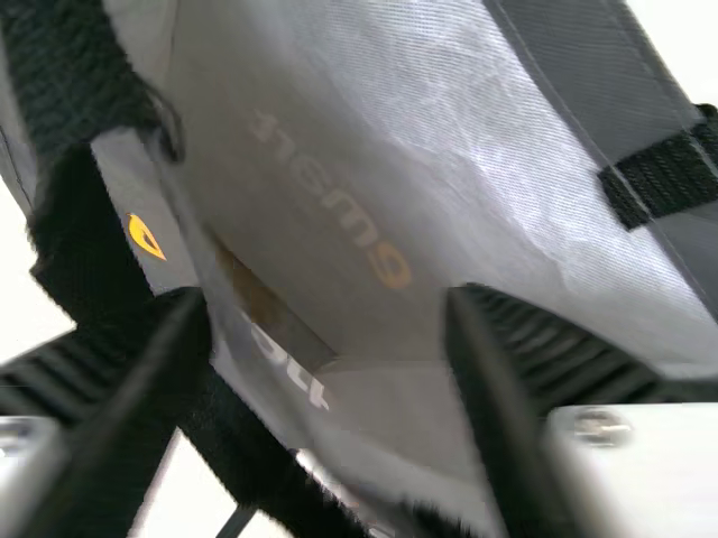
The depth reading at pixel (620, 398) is 7.2 cm.
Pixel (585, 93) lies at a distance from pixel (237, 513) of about 43.4 cm.
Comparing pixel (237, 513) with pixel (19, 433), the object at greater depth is pixel (237, 513).
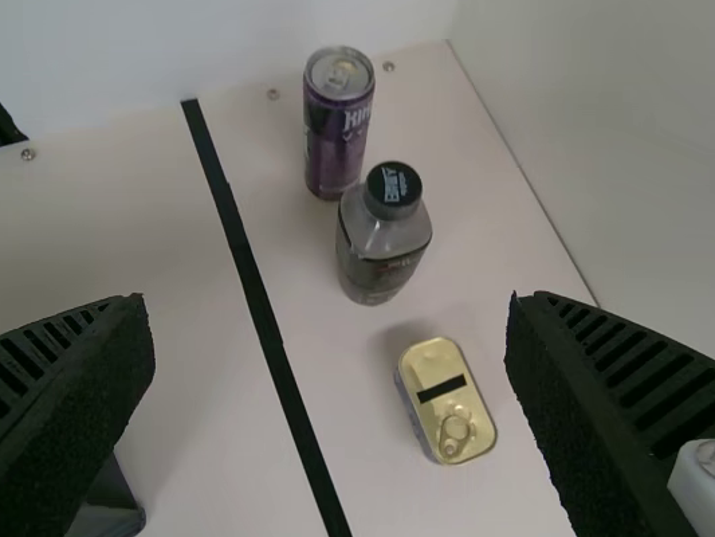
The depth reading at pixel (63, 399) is 8.1 cm.
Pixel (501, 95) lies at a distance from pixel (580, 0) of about 14.9 cm.
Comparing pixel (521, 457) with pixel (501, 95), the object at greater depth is pixel (501, 95).
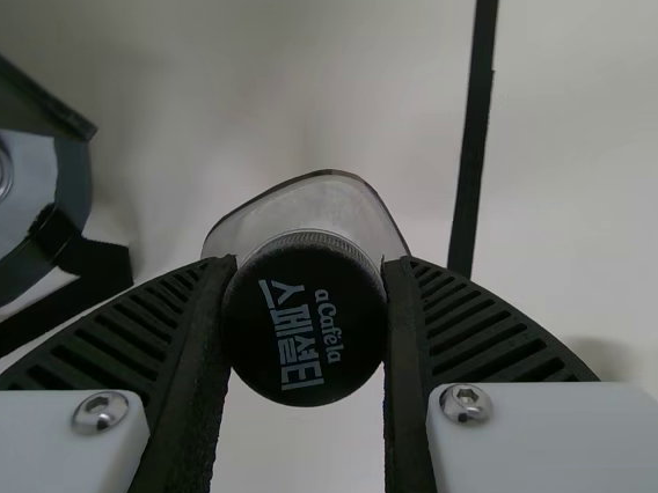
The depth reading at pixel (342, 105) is 35.1 cm.
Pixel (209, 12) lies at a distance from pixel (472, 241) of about 27.3 cm.
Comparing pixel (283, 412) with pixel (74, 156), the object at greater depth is pixel (283, 412).
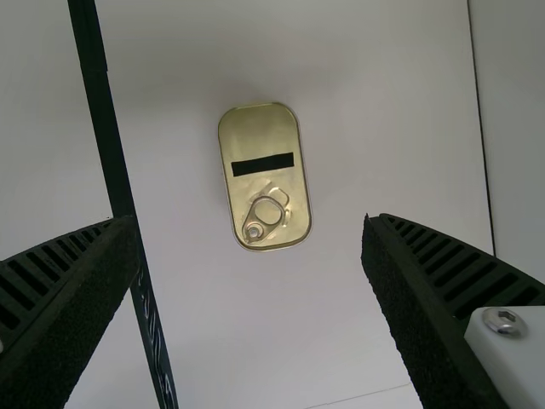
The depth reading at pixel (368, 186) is 28.4 cm.
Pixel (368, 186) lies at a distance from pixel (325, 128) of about 6.1 cm.
